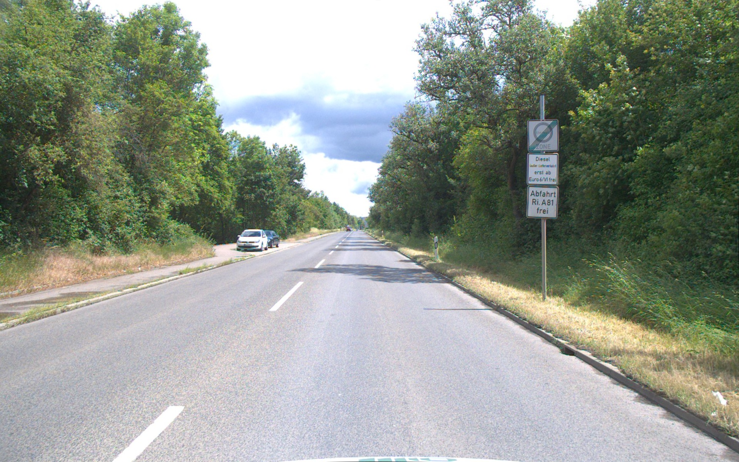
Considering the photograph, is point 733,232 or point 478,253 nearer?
point 733,232

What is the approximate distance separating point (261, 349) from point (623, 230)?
10978mm

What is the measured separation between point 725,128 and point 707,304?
3.90m

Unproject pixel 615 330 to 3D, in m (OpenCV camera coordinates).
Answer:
(3.27, 1.34, 8.49)

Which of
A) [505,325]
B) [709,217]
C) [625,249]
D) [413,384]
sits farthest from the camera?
[625,249]

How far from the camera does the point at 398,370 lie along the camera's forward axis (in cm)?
672

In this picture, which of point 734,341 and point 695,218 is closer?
point 734,341

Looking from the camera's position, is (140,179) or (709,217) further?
(140,179)

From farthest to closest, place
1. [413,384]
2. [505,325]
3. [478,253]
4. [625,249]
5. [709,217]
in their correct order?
[478,253] → [625,249] → [709,217] → [505,325] → [413,384]

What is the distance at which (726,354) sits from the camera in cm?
728

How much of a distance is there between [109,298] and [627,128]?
43.8 feet

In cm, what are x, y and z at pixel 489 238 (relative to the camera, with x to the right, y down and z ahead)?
(545, 51, 2969)

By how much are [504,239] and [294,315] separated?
13.9 meters

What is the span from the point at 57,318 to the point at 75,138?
27.8ft

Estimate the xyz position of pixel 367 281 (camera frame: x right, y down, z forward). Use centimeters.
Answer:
(-23, 146, 1757)

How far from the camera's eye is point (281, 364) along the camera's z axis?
22.9 ft

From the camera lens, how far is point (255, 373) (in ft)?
21.3

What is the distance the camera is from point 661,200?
43.1 ft

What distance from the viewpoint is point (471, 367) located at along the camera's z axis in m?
6.91

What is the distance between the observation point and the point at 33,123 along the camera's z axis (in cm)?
1567

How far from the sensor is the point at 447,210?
42309 millimetres

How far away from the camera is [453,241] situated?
1439 inches

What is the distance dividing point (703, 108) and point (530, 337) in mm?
8233
